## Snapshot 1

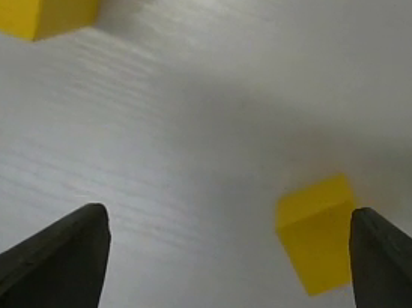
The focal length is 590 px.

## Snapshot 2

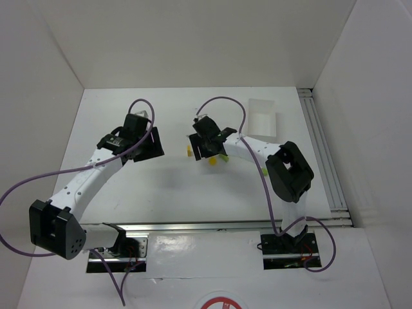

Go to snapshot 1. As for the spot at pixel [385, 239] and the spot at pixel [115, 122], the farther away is the spot at pixel [115, 122].
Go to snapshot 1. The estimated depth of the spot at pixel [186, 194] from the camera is 8 in.
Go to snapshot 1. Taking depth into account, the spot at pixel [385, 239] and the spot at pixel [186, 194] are 4 in apart.
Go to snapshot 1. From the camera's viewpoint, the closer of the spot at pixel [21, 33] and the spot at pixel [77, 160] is the spot at pixel [21, 33].
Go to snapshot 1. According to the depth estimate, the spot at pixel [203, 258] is 8 in from the camera.
